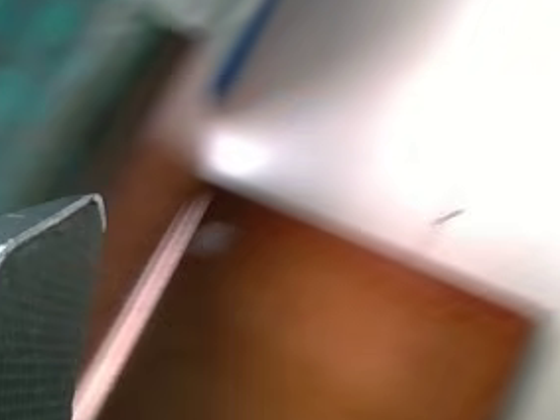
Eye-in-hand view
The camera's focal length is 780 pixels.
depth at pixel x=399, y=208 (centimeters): 32.4
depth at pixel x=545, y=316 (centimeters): 27.2
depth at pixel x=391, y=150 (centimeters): 33.9
